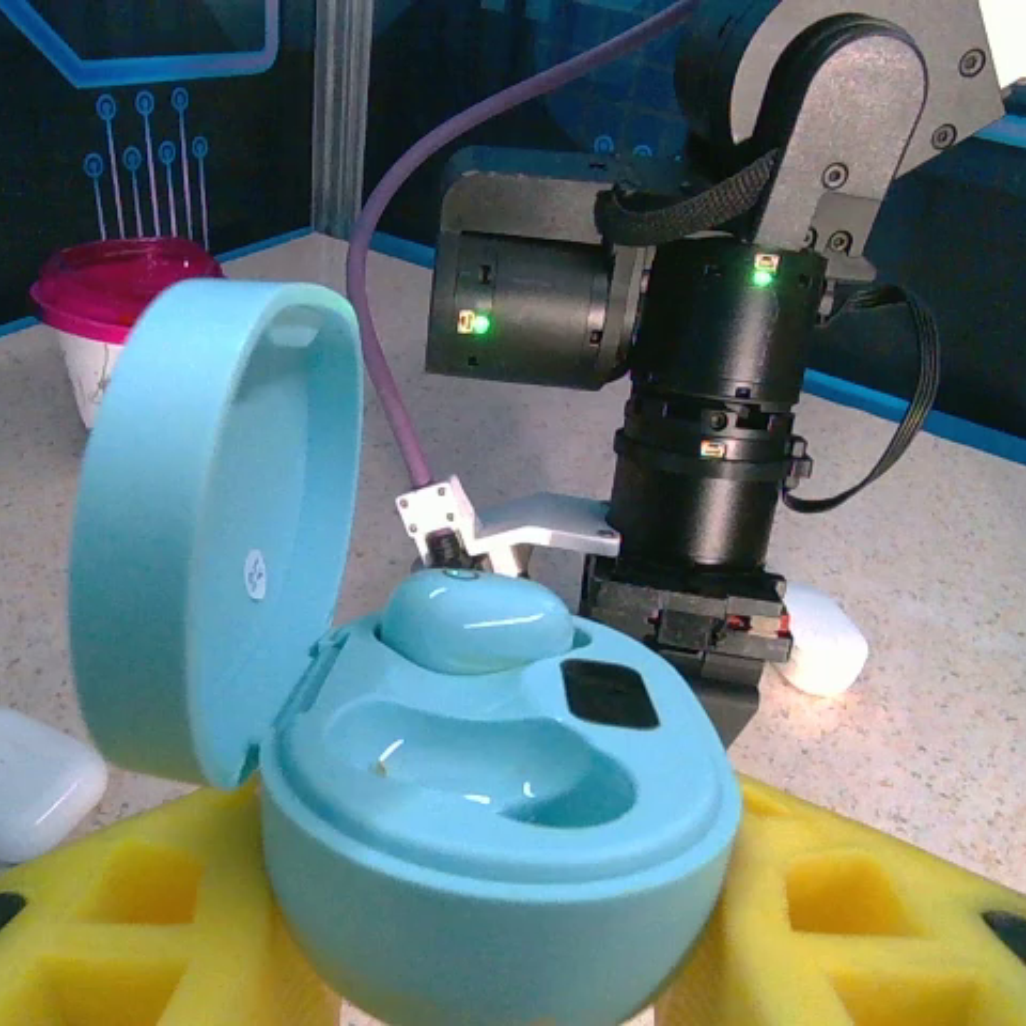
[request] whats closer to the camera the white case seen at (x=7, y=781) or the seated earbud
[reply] The seated earbud.
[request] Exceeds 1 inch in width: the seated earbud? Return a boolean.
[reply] False
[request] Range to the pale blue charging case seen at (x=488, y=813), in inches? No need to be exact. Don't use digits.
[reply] Two inches.
